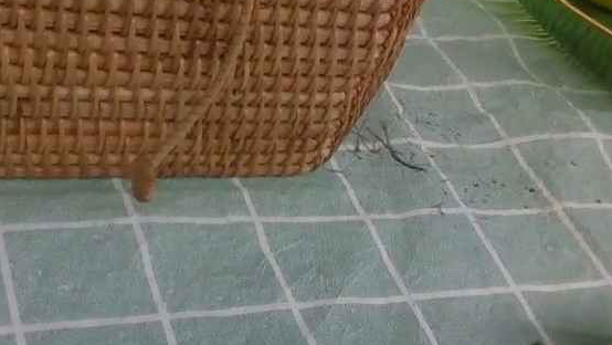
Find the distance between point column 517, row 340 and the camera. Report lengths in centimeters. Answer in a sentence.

The camera is separated from point column 517, row 340 by 38.7 centimeters.

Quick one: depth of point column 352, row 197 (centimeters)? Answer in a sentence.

The estimated depth of point column 352, row 197 from the camera is 41.4 centimeters.

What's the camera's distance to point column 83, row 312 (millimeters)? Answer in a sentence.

The z-distance from the camera to point column 83, row 312 is 316 millimeters.

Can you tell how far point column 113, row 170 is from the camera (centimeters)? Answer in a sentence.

From the lens, point column 113, row 170 is about 35.5 centimeters away.

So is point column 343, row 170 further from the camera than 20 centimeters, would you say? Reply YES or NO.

YES

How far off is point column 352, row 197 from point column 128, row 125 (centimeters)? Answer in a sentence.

The vector from point column 128, row 125 to point column 352, row 197 has a length of 11.3 centimeters.

